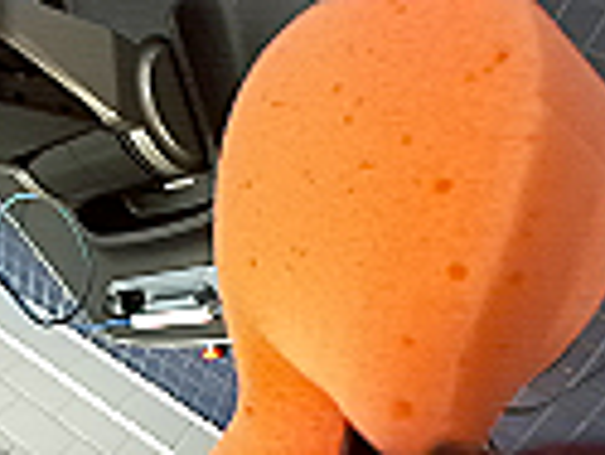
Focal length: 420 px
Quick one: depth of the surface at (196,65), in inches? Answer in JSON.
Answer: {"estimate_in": 15.0}
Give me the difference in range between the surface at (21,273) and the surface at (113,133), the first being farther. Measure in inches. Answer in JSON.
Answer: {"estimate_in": 28.2}
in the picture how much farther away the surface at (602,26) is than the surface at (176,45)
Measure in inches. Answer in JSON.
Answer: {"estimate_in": 6.4}
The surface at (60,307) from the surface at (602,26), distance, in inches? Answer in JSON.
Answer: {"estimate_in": 47.6}
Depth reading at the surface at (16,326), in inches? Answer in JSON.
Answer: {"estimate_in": 42.4}
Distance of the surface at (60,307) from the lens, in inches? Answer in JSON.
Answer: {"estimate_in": 41.6}
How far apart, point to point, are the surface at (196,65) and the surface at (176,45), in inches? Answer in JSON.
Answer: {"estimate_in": 0.9}
